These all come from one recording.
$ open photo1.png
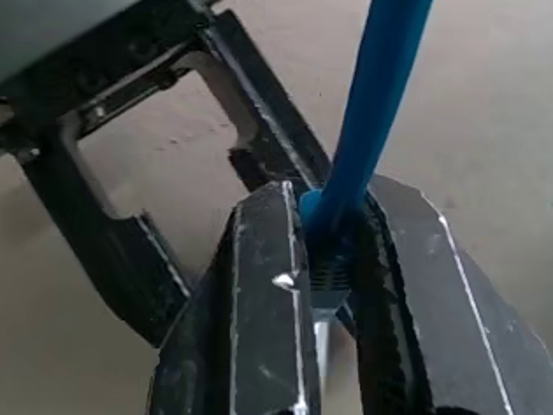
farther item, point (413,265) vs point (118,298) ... Point (118,298).
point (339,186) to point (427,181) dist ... 92 mm.
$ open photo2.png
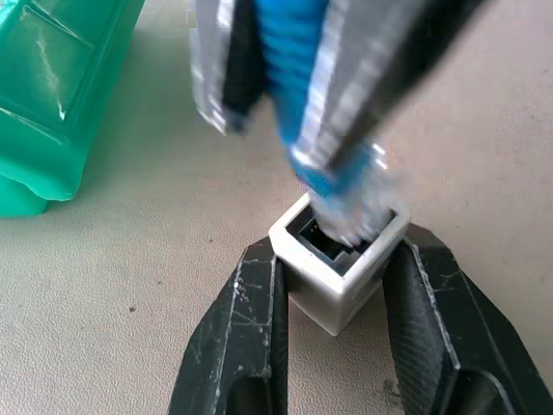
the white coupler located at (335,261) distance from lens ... 76 mm.
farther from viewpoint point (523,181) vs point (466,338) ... Point (523,181).
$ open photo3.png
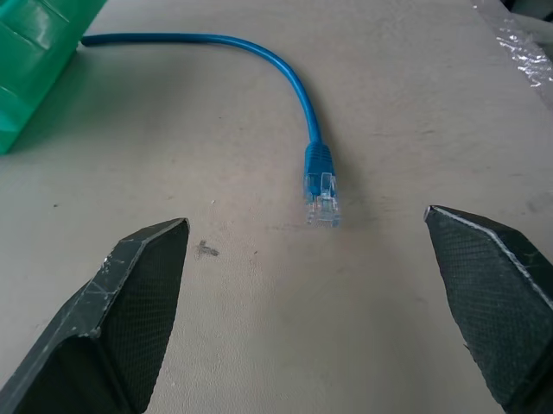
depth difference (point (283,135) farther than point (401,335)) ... 59 mm.
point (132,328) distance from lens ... 65 mm.
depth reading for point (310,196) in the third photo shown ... 130 mm.
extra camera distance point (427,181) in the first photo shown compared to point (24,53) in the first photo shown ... 88 mm.
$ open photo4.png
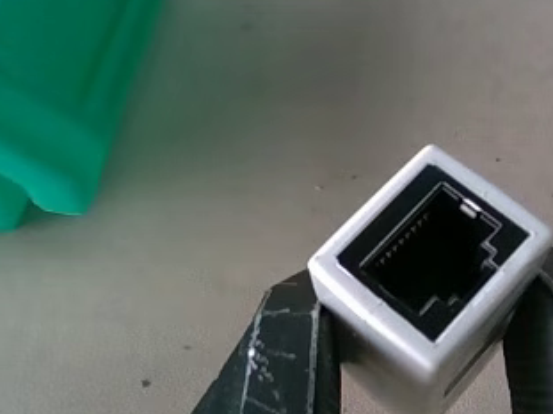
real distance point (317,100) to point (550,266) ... 79 mm.
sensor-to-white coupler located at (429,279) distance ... 81 mm.
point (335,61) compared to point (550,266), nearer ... Point (550,266).
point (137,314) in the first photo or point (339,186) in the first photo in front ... Point (339,186) in the first photo.
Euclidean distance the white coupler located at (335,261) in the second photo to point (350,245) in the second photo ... 6 mm.
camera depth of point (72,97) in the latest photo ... 112 mm.
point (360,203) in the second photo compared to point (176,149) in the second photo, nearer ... Point (360,203) in the second photo.
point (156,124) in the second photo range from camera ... 138 mm.
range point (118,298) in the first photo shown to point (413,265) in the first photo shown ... 75 mm.
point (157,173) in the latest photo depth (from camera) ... 147 mm.
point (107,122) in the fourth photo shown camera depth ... 118 mm.
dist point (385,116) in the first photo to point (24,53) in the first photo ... 44 mm.
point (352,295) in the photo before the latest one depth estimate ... 108 mm.
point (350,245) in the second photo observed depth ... 79 mm.
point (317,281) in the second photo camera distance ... 77 mm.
